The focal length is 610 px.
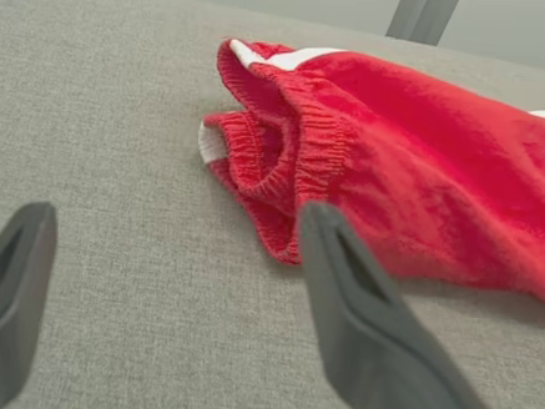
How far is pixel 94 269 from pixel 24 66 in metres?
0.16

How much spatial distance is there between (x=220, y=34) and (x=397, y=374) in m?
0.39

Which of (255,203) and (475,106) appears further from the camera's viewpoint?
(475,106)

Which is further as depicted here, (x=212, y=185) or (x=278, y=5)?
(x=278, y=5)

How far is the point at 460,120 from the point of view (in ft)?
1.00

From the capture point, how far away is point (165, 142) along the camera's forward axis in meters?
0.31

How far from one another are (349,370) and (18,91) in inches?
11.02

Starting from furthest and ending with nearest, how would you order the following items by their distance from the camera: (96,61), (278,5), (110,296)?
1. (278,5)
2. (96,61)
3. (110,296)

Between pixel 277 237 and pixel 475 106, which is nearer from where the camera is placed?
pixel 277 237

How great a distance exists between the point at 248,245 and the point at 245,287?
0.077 feet

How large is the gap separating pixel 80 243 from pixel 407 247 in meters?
0.13

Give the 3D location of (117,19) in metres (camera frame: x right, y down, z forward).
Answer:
(-0.106, -0.130, 0.409)

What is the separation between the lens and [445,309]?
0.909ft

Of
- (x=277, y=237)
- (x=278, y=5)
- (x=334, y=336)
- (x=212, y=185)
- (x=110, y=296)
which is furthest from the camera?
(x=278, y=5)

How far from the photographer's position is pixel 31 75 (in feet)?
1.07

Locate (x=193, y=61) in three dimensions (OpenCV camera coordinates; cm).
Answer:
(-4.9, -9.1, 38.2)

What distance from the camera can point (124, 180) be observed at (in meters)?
0.28

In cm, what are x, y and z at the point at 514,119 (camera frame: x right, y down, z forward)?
(11.3, -4.1, 31.1)

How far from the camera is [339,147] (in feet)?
0.84

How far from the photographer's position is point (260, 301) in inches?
9.89

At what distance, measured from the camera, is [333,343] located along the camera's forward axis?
0.09 m

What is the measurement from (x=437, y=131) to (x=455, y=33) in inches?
23.64

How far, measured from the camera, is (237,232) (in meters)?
0.28
